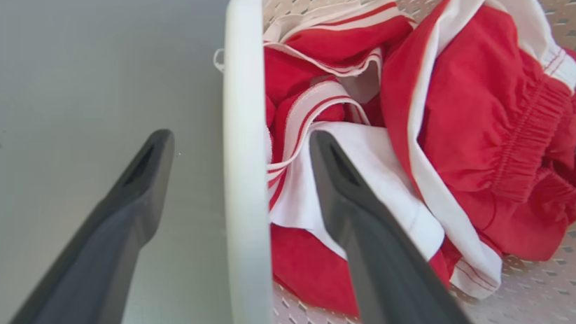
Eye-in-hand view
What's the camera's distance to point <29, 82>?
The depth is 0.202 m.

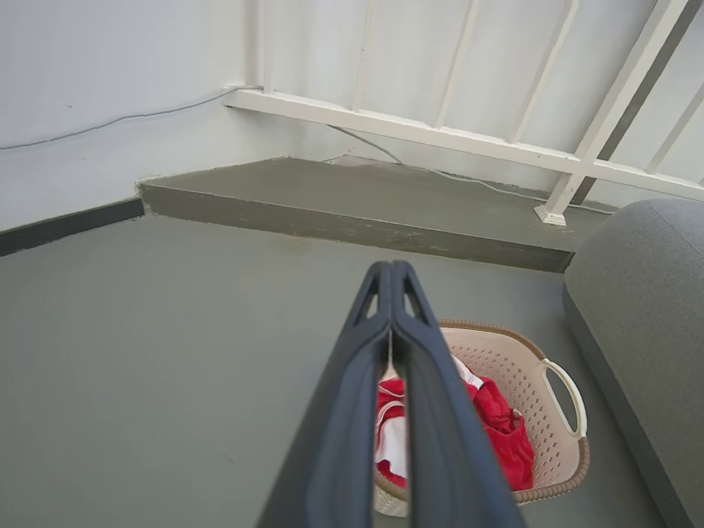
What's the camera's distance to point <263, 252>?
The depth is 0.764 m.

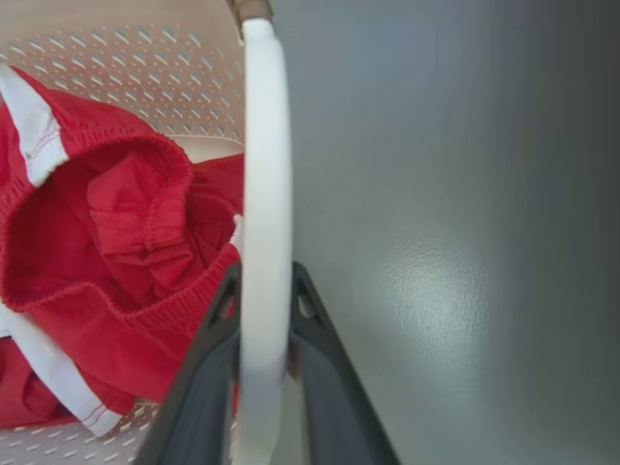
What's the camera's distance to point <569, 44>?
The depth is 0.253 m.

